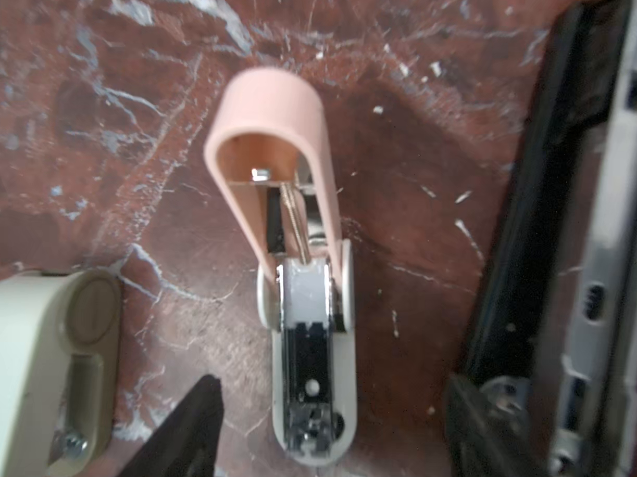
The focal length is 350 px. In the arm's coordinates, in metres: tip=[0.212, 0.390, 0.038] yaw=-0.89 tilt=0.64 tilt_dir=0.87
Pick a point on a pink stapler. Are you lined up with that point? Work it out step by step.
Pink stapler: pixel (312, 352)
Going straight down, the gripper lands at: (330, 376)
Offset right in the image ≈ -0.006 m
Offset up in the image ≈ 0.006 m
Image right, in the arm's axes = (cos(yaw), sin(yaw)) = (cos(-0.89), sin(-0.89)) = (0.629, -0.777)
Image up, in the arm's axes = (-sin(yaw), cos(yaw)) = (0.777, 0.629)
Move = offset right × image right + offset up × image up = -0.006 × (0.629, -0.777) + 0.006 × (0.777, 0.629) = (0.001, 0.008) m
Target = tip + move = (0.212, 0.390) + (0.001, 0.008) = (0.213, 0.398) m
Length of the move = √(0.001² + 0.008²) = 0.008 m
Lined up (within 0.02 m)? 0.008 < 0.02, so yes
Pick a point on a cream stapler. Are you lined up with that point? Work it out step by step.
Cream stapler: pixel (21, 363)
Going straight down, the gripper lands at: (330, 376)
Offset right in the image ≈ -0.089 m
Offset up in the image ≈ 0.006 m
Image right, in the arm's axes = (cos(yaw), sin(yaw)) = (cos(-0.89), sin(-0.89)) = (0.629, -0.777)
Image up, in the arm's axes = (-sin(yaw), cos(yaw)) = (0.777, 0.629)
Move = offset right × image right + offset up × image up = -0.089 × (0.629, -0.777) + 0.006 × (0.777, 0.629) = (-0.051, 0.073) m
Target = tip + move = (0.212, 0.390) + (-0.051, 0.073) = (0.161, 0.463) m
Length of the move = √((-0.051)² + 0.073²) = 0.089 m
Lined up (within 0.02 m)? 0.089 ≥ 0.02, so no
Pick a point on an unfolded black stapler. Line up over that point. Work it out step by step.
Unfolded black stapler: pixel (599, 254)
Going straight down, the gripper lands at: (330, 376)
Offset right in the image ≈ 0.070 m
Offset up in the image ≈ 0.033 m
Image right, in the arm's axes = (cos(yaw), sin(yaw)) = (cos(-0.89), sin(-0.89)) = (0.629, -0.777)
Image up, in the arm's axes = (-sin(yaw), cos(yaw)) = (0.777, 0.629)
Move = offset right × image right + offset up × image up = 0.070 × (0.629, -0.777) + 0.033 × (0.777, 0.629) = (0.070, -0.034) m
Target = tip + move = (0.212, 0.390) + (0.070, -0.034) = (0.282, 0.356) m
Length of the move = √(0.070² + (-0.034)²) = 0.078 m
Lined up already (within 0.02 m)? 0.078 ≥ 0.02, so no
